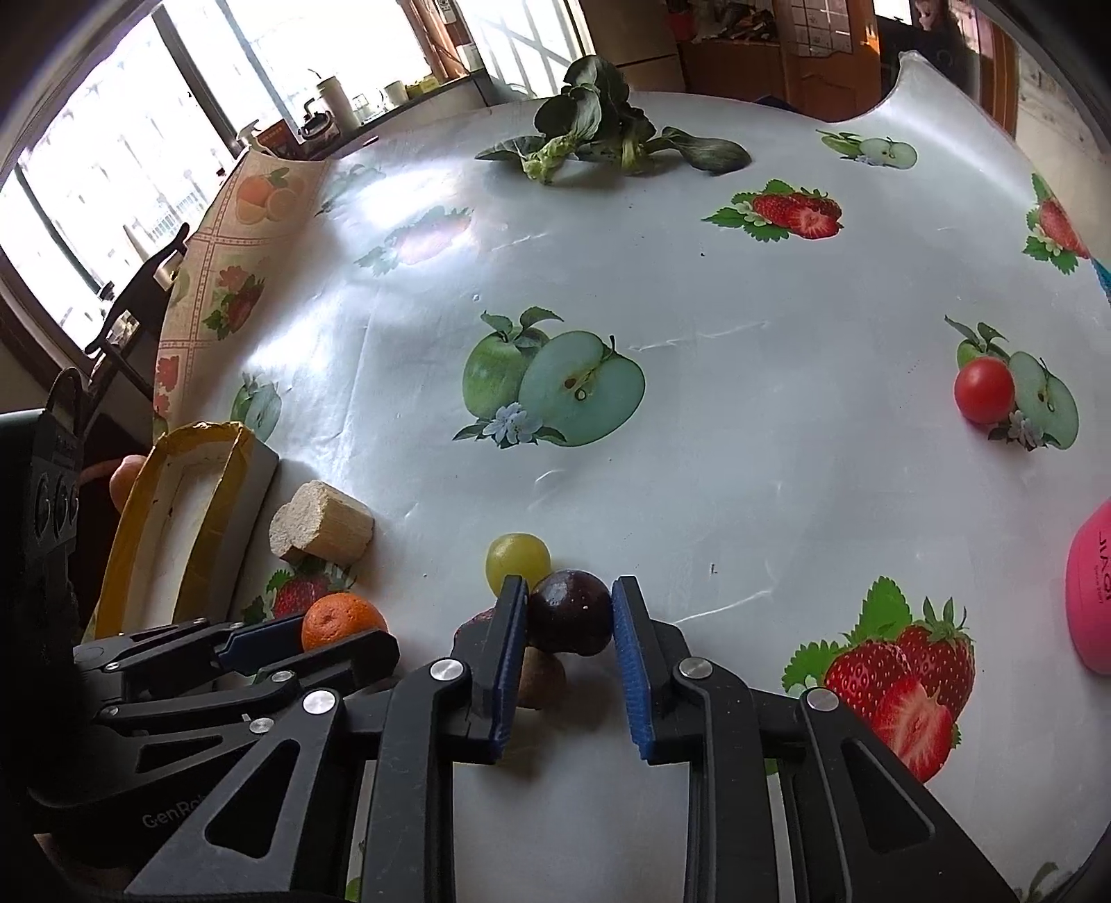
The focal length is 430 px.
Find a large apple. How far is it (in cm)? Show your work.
Position in the image: (580, 387)
Edge pixels: (542, 422), (617, 353)
Size in pixels = sqrt((617 - 542)^2 + (422 - 353)^2) = 102 px
Real size ≈ 4.7 cm
Depth = focal length * real size / size in pixels = 430 * 4.7 / 102 = 19.8 cm
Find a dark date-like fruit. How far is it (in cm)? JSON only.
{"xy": [569, 603], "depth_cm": 11.7}
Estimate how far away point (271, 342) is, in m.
0.292
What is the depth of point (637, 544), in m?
0.152
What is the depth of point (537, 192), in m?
0.263
